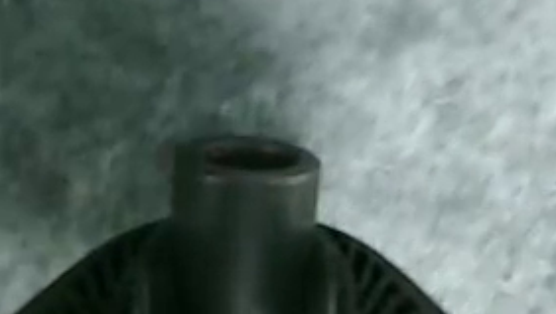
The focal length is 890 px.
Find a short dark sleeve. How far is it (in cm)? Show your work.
Location: (245, 200)
Opposite edges: (148, 286), (332, 286)
Size in pixels = 332 - 148 = 184 px
Real size ≈ 2.2 cm
Depth = focal length * real size / size in pixels = 890 * 2.2 / 184 = 10.6 cm
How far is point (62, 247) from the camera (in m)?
0.13
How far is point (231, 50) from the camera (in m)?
0.13
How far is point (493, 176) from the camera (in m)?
0.14
